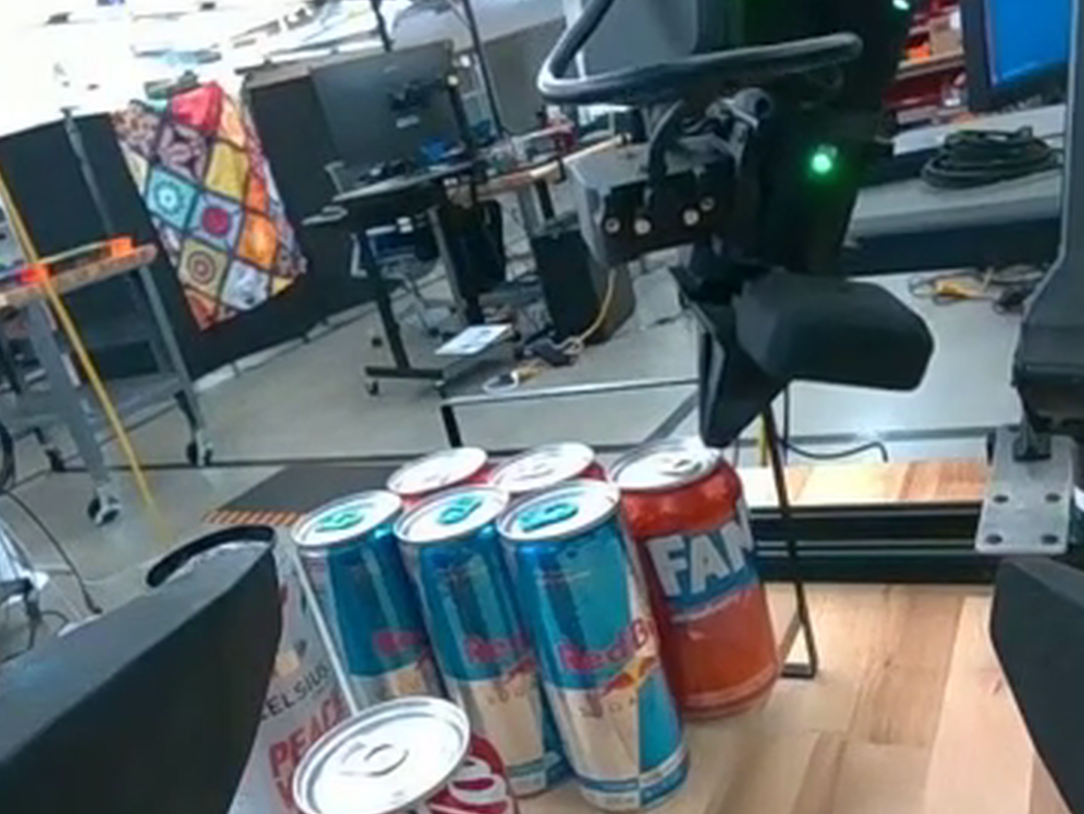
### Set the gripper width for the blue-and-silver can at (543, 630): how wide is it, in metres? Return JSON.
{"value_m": 0.050}

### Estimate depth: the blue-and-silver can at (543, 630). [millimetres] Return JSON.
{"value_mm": 400}

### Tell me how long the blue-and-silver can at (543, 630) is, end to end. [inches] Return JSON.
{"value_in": 5.5}

